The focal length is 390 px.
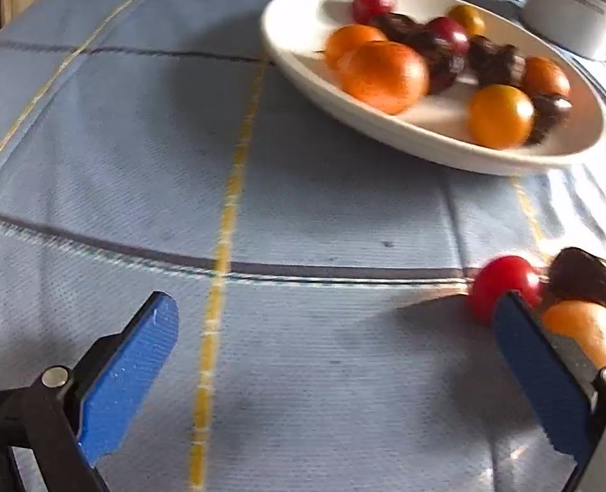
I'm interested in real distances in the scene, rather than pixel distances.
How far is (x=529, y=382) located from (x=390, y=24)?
266mm

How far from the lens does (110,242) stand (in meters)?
0.157

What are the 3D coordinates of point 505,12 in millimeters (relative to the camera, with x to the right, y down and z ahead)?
(273, -309, 402)

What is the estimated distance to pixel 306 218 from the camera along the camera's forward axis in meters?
0.174

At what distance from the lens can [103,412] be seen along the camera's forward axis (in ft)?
0.236

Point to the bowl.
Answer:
(290, 50)

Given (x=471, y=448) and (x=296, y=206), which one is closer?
(x=471, y=448)

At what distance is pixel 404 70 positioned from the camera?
0.172 meters

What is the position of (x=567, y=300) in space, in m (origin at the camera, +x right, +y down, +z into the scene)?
(0.111, 0.027, 0.136)

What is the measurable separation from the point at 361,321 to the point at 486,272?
0.173 feet

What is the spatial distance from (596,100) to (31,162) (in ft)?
1.241

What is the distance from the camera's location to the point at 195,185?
0.180 metres

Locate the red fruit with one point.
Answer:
(505, 283)

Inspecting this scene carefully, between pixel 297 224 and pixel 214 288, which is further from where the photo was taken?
pixel 297 224

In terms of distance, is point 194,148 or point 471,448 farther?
point 194,148

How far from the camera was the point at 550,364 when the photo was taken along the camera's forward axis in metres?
0.075

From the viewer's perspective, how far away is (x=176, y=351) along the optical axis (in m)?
0.134

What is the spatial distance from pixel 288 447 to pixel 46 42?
348 mm

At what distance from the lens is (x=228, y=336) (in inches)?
5.51
